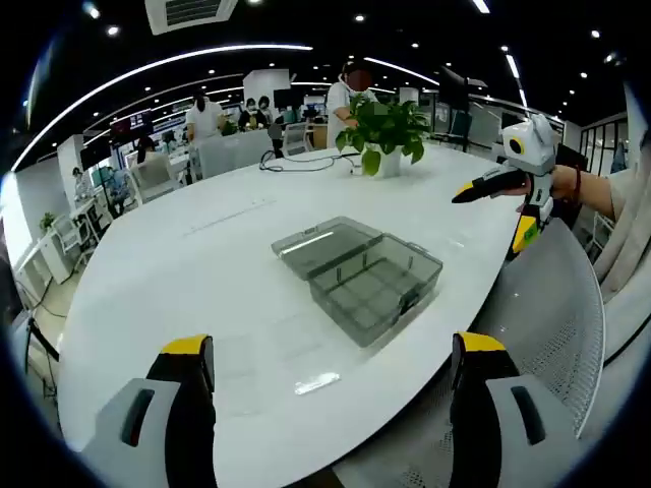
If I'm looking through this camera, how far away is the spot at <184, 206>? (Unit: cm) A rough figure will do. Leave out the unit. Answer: 65
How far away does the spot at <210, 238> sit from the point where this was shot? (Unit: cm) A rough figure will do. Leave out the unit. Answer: 45
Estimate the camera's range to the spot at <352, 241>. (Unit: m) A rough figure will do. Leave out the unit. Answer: 0.36
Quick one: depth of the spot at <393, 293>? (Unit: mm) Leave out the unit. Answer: 298
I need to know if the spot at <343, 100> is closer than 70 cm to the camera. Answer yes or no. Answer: no
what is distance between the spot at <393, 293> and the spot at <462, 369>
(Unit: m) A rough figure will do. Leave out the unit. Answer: 0.23
